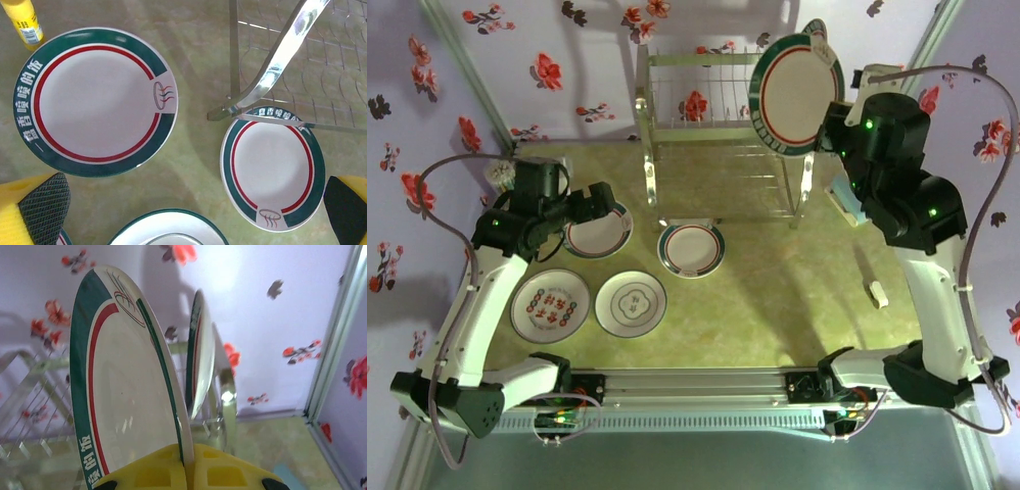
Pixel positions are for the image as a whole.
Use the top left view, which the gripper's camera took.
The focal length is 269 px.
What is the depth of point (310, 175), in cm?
42.1
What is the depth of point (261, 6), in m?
0.512
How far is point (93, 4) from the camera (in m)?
0.405
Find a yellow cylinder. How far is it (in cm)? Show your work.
Position in the image: (22, 15)
Edge pixels: (12, 22), (34, 9)
Apparent size = sqrt((34 - 12)^2 + (22 - 9)^2) = 26 px
True size: about 2.8 cm
Distance = focal length * true size / apparent size = 269 * 2.8 / 26 = 29.0 cm
